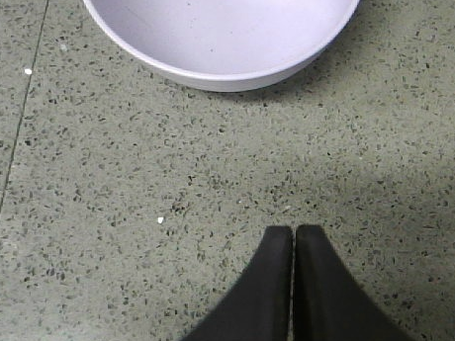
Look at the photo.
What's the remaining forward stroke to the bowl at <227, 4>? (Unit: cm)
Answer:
18.1 centimeters
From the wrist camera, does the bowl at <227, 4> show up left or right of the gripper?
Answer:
Left
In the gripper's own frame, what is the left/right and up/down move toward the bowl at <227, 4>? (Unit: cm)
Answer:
Left: 3.6 centimeters, then up: 4.3 centimeters
